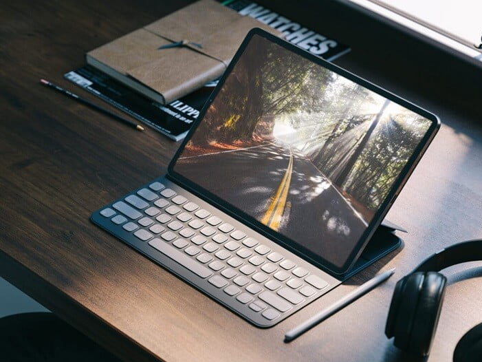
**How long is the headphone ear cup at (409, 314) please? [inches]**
About 2.8 inches

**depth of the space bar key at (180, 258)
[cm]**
About 117.2 centimetres

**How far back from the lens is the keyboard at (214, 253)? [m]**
About 1.180 metres

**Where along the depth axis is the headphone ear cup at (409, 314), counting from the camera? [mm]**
About 1053 millimetres

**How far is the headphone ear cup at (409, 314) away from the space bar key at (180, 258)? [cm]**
About 24.9 centimetres

